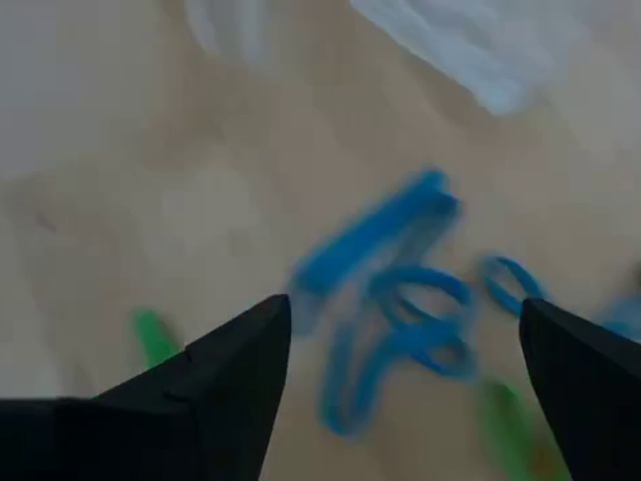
Depth estimate for the point at <196, 182>, please. Measure in centimetres. Answer in JSON. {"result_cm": 17.6}
Depth estimate for the point at <532, 263>, please. Measure in centimetres. Answer in JSON. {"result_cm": 16.0}
Depth estimate for the point at <257, 198>, please. Measure in centimetres. Answer in JSON. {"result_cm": 17.3}
Depth estimate for the point at <131, 138>, please. Measure in centimetres. Answer in JSON. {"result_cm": 18.4}
Depth estimate for the point at <633, 35>, please. Measure in centimetres. Answer in JSON. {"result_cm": 18.7}
